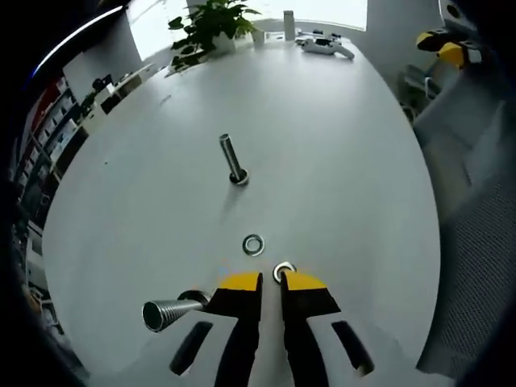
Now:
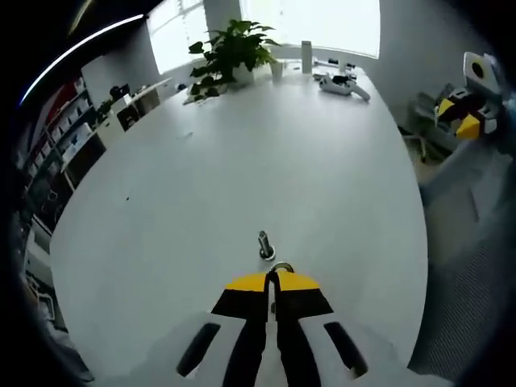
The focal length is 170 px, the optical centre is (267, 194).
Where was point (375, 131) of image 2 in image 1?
[360, 80]
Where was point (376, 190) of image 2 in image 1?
[365, 124]
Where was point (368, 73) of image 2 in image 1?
[354, 43]
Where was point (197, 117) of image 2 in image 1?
[178, 83]
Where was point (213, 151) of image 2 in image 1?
[191, 104]
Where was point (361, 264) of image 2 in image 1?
[358, 193]
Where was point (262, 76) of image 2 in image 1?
[244, 45]
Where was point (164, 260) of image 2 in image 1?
[135, 211]
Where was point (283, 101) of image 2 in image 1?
[264, 60]
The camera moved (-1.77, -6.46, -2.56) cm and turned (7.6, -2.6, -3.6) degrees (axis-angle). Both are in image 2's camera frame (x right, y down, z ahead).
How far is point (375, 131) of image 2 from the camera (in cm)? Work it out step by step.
In image 1: (360, 80)
Lens distortion: too large to triangulate
Estimated depth ≈ 36.6 cm
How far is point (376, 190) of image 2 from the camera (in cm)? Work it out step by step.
In image 1: (365, 124)
Lens distortion: too large to triangulate
Estimated depth ≈ 25.0 cm
